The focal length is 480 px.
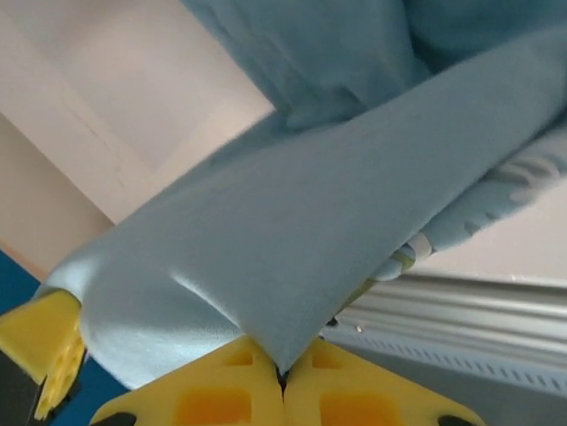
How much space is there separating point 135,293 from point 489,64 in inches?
5.31

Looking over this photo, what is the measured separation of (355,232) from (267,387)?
4.1cm

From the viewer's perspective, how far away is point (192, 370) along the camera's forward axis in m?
0.076

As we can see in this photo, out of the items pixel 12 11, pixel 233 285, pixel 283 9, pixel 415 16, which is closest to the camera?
pixel 233 285

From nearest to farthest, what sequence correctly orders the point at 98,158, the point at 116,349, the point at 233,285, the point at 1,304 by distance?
the point at 233,285
the point at 116,349
the point at 98,158
the point at 1,304

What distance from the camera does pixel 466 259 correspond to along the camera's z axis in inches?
13.51

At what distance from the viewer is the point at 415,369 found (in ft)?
1.804

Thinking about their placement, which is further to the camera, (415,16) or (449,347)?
(449,347)

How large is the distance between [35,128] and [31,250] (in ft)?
0.643

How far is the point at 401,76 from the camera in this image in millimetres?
234

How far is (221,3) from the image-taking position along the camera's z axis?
0.264 meters

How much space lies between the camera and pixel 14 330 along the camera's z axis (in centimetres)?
22.2

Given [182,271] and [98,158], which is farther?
[98,158]

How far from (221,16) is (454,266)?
24.0 cm

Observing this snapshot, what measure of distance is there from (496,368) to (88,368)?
59.5 centimetres

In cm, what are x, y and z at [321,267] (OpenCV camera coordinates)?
(0.7, 1.1, 9.5)

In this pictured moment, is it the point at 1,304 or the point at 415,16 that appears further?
the point at 1,304

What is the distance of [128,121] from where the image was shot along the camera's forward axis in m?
0.456

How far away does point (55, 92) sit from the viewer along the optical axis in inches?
19.58

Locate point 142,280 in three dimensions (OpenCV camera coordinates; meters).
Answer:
(-0.038, 0.018, 0.130)

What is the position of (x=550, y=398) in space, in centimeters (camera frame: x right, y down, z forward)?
(24.3, 16.8, 44.3)

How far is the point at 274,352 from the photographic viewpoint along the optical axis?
8.1 cm

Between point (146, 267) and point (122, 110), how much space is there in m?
0.359
